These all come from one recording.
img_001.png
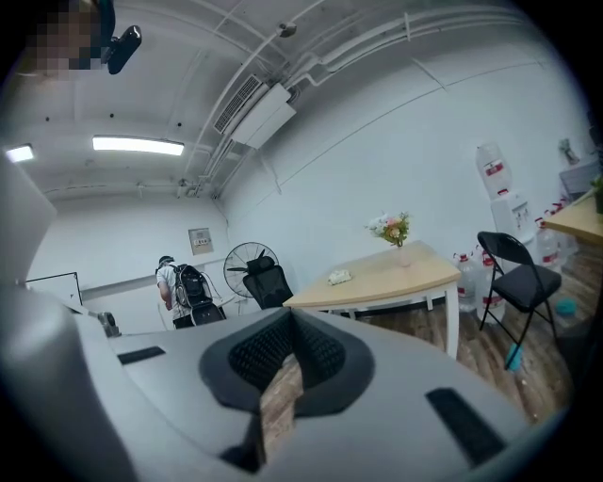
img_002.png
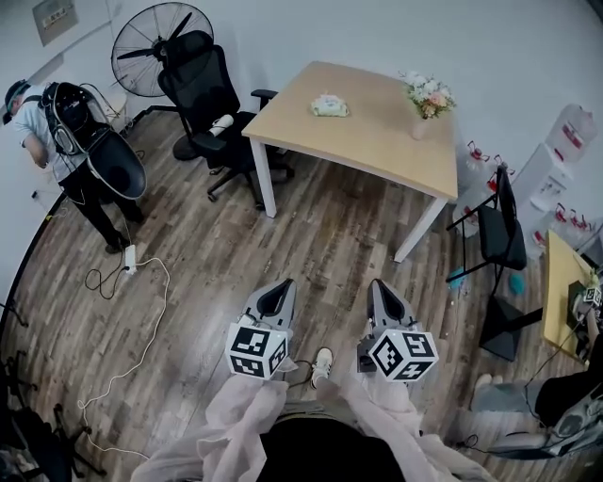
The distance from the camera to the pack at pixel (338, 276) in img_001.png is 0.96 m.
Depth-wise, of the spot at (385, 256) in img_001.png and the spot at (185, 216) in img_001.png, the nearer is the spot at (385, 256) in img_001.png.
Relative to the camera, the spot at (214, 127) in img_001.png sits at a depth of 1.42 m.
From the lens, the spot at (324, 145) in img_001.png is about 1.60 m away.
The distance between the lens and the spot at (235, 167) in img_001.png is 2.41 m.
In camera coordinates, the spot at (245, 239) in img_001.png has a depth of 2.78 m.
